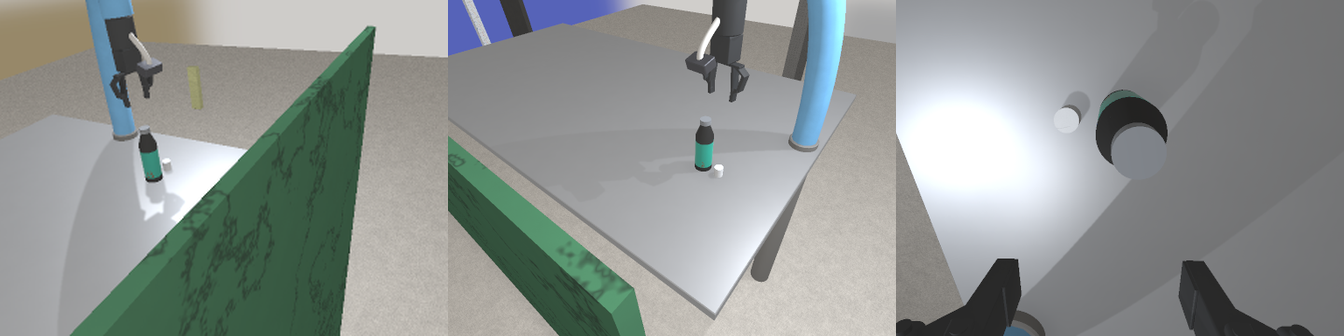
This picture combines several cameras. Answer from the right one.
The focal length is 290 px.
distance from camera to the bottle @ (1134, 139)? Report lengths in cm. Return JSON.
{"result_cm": 15.6}
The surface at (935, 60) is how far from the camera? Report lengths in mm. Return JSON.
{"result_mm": 287}
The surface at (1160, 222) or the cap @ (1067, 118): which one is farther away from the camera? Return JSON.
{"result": "surface at (1160, 222)"}
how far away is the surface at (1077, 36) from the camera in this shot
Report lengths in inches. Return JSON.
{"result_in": 11.3}
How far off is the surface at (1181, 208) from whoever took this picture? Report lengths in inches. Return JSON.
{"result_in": 13.9}
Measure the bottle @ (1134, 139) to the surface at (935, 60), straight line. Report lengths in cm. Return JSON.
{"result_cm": 25.7}
